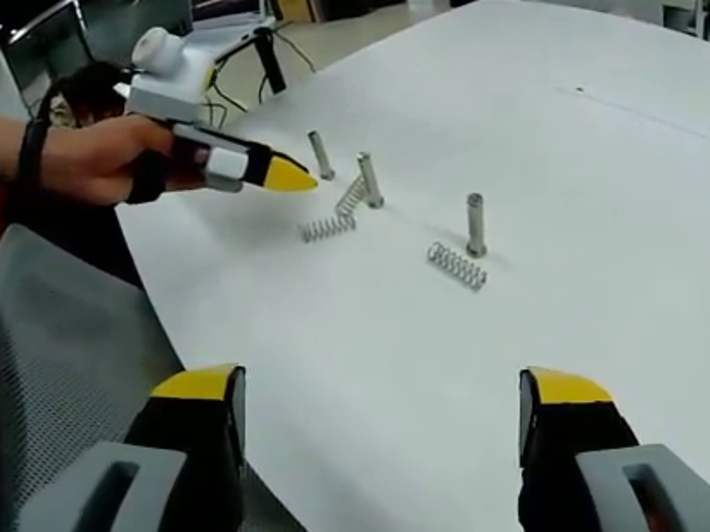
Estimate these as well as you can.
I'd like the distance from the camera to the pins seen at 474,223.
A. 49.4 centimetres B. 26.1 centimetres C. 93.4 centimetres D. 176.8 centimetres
B.
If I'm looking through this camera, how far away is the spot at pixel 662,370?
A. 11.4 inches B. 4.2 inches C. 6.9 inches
C.
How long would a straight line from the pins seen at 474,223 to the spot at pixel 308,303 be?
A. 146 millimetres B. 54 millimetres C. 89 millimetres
A.
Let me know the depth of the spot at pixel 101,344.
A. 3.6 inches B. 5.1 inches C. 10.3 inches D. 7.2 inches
C.
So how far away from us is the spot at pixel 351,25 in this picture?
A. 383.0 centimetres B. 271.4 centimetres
A.
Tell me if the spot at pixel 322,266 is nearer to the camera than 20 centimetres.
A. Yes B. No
B.
